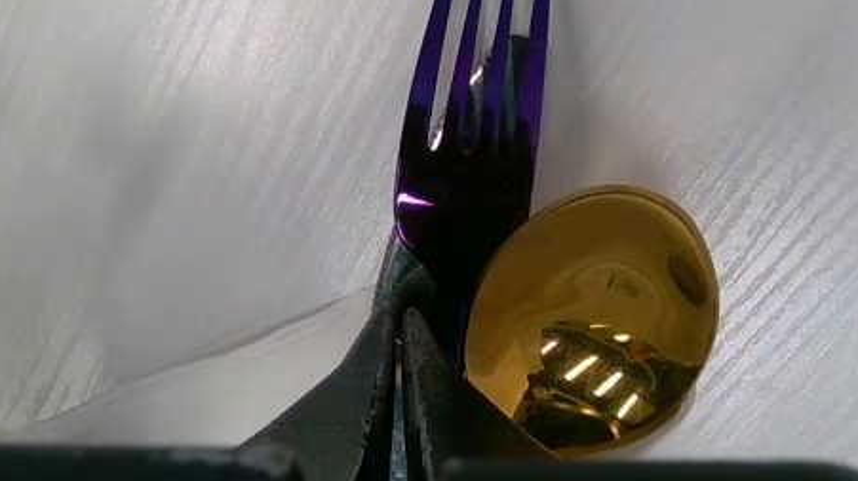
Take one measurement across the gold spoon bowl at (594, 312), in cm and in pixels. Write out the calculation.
Actual span ≈ 4.1 cm
Opposite edges: (513, 238), (685, 395)
Apparent span = √((685 − 513)² + (395 − 238)²) = 233 px
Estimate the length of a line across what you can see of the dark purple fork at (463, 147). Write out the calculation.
Actual span ≈ 2.4 cm
Opposite edges: (402, 139), (534, 157)
Apparent span = √((534 − 402)² + (157 − 139)²) = 133 px
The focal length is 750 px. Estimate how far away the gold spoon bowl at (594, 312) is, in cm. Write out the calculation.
Distance = focal length × actual span ÷ apparent span = 750 × 4.1 ÷ 233 = 13.2 cm
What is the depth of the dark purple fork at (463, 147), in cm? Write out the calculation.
Distance = focal length × actual span ÷ apparent span = 750 × 2.4 ÷ 133 = 13.5 cm
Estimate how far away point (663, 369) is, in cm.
13.0
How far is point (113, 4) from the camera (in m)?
0.147
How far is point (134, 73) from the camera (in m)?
0.150
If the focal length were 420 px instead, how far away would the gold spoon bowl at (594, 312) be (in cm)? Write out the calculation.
Distance = focal length × actual span ÷ apparent span = 420 × 4.1 ÷ 233 = 7.4 cm
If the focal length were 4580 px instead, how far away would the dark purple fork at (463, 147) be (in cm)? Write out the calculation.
Distance = focal length × actual span ÷ apparent span = 4580 × 2.4 ÷ 133 = 82.6 cm
